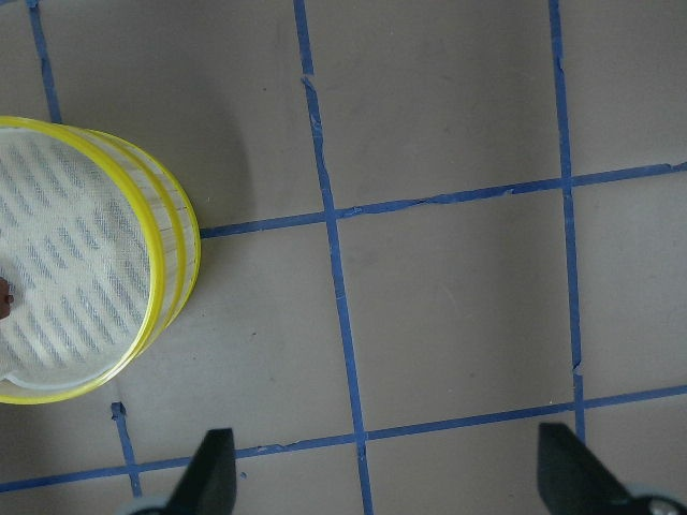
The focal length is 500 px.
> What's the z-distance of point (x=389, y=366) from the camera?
It's roughly 0.519 meters from the lens.
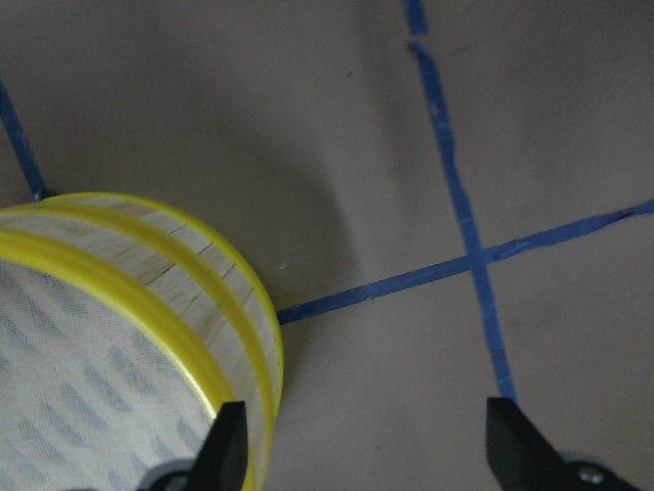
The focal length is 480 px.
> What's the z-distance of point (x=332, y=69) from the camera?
It's roughly 0.270 meters from the lens.
